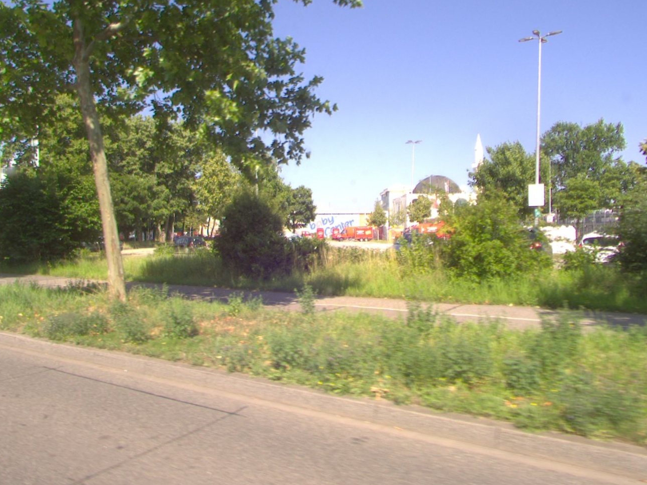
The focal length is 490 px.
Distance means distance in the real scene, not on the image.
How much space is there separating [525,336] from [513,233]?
670 centimetres

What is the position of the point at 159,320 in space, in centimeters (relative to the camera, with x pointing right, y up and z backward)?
(-266, -122, -795)

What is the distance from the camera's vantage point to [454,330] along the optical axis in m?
6.33

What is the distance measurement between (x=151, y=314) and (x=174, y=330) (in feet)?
6.39

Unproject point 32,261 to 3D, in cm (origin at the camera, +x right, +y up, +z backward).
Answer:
(-1424, -88, -2371)

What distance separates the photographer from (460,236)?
13.0 meters

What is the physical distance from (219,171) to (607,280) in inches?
843

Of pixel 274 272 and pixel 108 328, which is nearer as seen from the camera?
pixel 108 328

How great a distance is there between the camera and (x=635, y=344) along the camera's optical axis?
5863 millimetres

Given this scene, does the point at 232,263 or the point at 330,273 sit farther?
the point at 232,263

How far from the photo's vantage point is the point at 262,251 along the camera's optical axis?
16436 millimetres

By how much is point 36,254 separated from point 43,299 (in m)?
16.8

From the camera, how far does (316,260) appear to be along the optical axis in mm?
16237

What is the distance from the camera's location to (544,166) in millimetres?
32250

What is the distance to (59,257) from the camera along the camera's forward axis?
81.7 feet

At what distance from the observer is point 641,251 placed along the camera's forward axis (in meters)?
11.2

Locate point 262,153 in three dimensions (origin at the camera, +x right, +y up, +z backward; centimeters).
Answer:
(-122, 171, -977)

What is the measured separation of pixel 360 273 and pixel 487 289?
3596mm

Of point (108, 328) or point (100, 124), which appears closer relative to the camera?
point (108, 328)

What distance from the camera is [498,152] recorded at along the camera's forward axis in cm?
3304

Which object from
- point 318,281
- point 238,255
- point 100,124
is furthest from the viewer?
point 238,255

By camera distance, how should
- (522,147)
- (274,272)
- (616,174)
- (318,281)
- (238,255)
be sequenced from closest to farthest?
(318,281)
(274,272)
(238,255)
(522,147)
(616,174)

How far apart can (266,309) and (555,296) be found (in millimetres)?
6233
